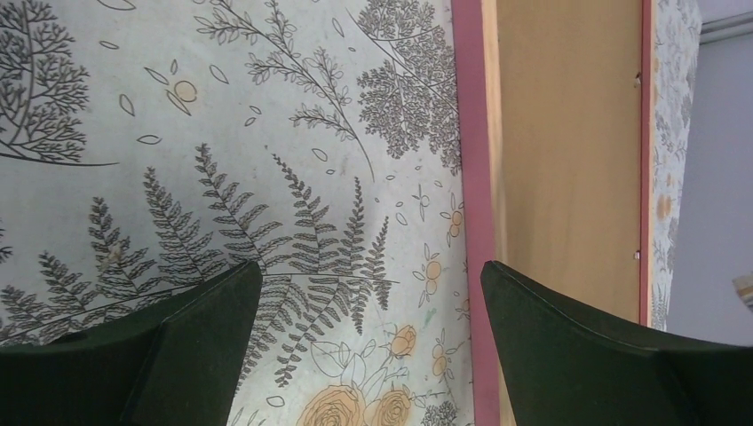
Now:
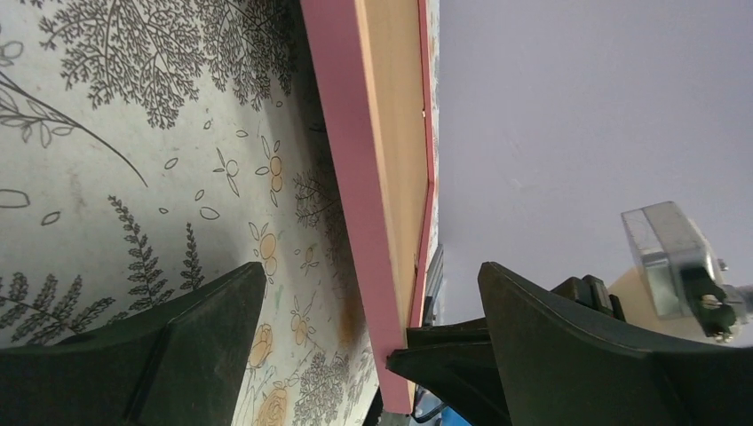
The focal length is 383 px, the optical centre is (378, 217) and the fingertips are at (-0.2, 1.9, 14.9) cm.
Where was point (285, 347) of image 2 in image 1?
[422, 365]
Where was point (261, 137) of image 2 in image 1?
[451, 193]
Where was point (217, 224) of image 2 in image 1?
[404, 229]
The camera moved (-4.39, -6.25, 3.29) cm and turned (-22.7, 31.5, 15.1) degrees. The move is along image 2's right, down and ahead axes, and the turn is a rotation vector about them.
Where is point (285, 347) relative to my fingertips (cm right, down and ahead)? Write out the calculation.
Match in image 1: (422, 365)
Lens distortion: small
With the camera's turn undone = (422, 365) rotated by (22.7, -31.5, -15.1) degrees = (223, 222)
Parallax in y = 222 - 347 = -125 px
Pixels from centre = 222 - 217 = 5 px
Depth = (focal length * move down - pixels from centre * move ahead) / parallax = (383 * (-6.25) - 5 * 3.29) / (-125) = (-2393.75 - 16.45) / (-125) = -2410.2 / (-125) = 19.3 cm
Right of the camera = (x - centre x) * depth / focal length = (285 - 378) * 19.3 / 383 = -4.7 cm
Down from the camera = (y - centre y) * depth / focal length = (347 - 217) * 19.3 / 383 = 6.6 cm
From the fingertips = (right, down, depth) - fingertips = (-4.7, 6.6, 19.3) - (-0.2, 1.9, 14.9) = (-4.5, 4.7, 4.4) cm
Would the fingertips close on that exact spot? no
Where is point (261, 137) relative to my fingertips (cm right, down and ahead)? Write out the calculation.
Match in image 1: (451, 193)
Lens distortion: small
With the camera's turn undone = (451, 193) rotated by (22.7, -31.5, -15.1) degrees = (194, 28)
Parallax in y = 28 - 137 = -109 px
Pixels from centre = 28 - 217 = -189 px
Depth = (focal length * move down - pixels from centre * move ahead) / parallax = (383 * (-6.25) - (-189) * 3.29) / (-109) = (-2393.75 - (-621.81)) / (-109) = -1771.94 / (-109) = 16.3 cm
Right of the camera = (x - centre x) * depth / focal length = (261 - 378) * 16.3 / 383 = -5.0 cm
Down from the camera = (y - centre y) * depth / focal length = (137 - 217) * 16.3 / 383 = -3.4 cm
From the fingertips = (right, down, depth) - fingertips = (-5.0, -3.4, 16.3) - (-0.2, 1.9, 14.9) = (-4.8, -5.3, 1.4) cm
Would the fingertips close on that exact spot? no
